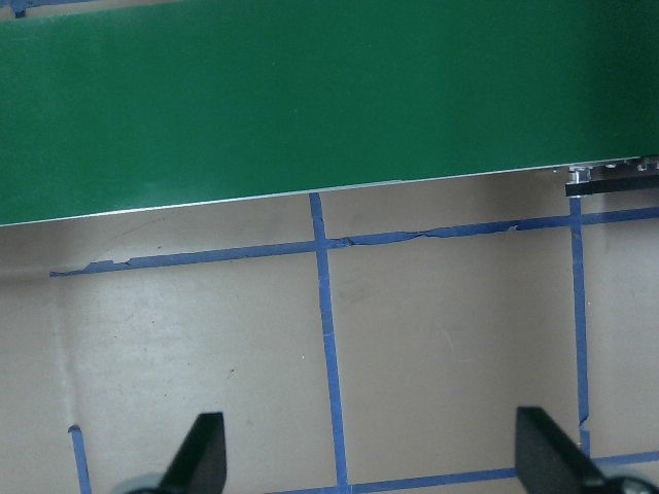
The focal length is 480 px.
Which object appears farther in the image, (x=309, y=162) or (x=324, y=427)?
(x=324, y=427)

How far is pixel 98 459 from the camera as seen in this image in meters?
0.455

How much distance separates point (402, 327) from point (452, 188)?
13.7cm

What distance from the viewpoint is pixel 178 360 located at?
1.466 ft

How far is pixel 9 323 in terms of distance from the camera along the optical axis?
438 mm

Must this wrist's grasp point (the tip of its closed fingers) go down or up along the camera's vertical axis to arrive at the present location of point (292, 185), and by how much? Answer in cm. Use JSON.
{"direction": "up", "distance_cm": 10.4}

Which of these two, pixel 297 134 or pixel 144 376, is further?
pixel 144 376

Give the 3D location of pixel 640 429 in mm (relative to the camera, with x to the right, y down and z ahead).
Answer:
(303, 179, 465)

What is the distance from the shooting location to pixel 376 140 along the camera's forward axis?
1.180 feet

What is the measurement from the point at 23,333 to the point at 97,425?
0.359ft

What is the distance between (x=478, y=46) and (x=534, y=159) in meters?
0.094

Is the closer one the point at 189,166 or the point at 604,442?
the point at 189,166

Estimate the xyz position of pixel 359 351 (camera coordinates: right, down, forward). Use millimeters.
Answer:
(27, 98, 450)

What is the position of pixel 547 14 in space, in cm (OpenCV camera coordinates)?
(16.0, -17.2, 35.3)

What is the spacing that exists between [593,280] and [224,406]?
0.366m

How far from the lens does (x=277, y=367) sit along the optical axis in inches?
17.72

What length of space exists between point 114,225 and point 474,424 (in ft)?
1.260

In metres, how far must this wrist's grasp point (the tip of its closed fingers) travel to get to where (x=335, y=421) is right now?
0.316

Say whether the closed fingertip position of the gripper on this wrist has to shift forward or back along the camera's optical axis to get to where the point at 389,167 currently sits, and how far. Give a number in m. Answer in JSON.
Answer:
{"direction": "forward", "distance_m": 0.201}

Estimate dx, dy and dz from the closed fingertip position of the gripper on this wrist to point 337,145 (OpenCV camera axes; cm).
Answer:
(-0.8, -13.4, 20.0)

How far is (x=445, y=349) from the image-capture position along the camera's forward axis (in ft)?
1.483

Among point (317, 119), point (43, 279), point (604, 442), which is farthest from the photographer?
point (604, 442)

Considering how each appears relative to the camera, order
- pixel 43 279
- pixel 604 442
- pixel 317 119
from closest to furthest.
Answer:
pixel 317 119 < pixel 43 279 < pixel 604 442

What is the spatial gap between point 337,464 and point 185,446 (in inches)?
14.81

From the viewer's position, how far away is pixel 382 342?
1.476 feet

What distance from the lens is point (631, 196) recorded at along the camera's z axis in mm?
440

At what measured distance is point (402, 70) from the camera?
356 millimetres
